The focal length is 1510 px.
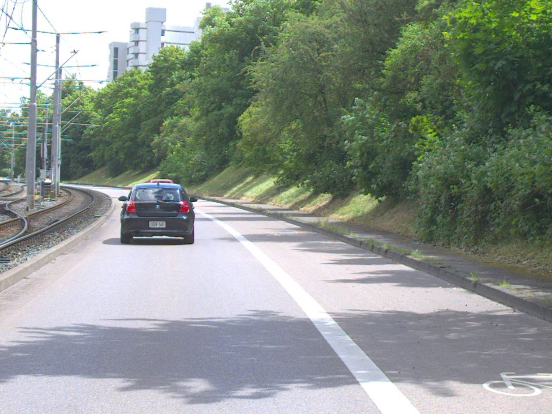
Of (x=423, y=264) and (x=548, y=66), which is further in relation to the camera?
(x=548, y=66)

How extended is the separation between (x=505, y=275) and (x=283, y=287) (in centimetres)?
339

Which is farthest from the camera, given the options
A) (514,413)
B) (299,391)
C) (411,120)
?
(411,120)

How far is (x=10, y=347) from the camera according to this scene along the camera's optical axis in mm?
13449

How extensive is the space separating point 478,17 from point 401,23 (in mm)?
10378

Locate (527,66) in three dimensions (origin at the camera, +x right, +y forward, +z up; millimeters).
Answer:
(4761, 28691, 2634)

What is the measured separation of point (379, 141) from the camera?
45.5 metres

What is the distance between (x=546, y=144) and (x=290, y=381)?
50.9 feet

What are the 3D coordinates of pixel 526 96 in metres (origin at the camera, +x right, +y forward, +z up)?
(4.82, 29.17, 2.10)

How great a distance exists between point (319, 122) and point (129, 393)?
4637 cm

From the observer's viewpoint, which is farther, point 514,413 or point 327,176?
point 327,176

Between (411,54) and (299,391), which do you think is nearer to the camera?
(299,391)

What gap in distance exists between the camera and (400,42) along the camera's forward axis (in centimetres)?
4053

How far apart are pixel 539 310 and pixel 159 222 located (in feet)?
56.9

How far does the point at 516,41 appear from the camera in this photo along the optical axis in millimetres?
29089

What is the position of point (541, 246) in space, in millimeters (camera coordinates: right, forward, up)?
(4429, 25329, -645)

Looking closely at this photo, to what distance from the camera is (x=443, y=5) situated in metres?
33.9

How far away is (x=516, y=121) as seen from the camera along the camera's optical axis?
29290 mm

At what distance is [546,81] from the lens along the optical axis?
95.1ft

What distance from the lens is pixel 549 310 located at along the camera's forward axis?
16738 mm

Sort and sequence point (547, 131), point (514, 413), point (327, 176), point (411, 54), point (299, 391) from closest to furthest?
point (514, 413) < point (299, 391) < point (547, 131) < point (411, 54) < point (327, 176)

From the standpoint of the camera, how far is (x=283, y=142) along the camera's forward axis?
67932mm

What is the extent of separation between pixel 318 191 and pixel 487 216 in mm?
42380
